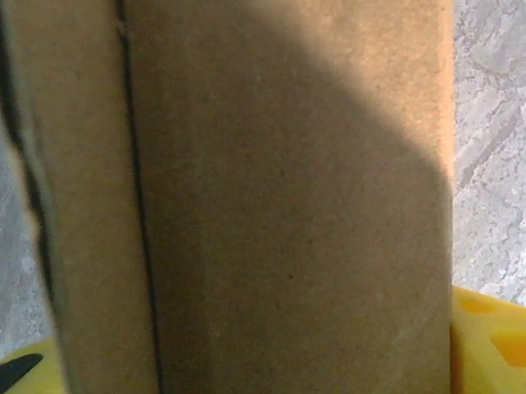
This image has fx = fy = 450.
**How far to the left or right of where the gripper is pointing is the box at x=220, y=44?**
0.6 in to the left

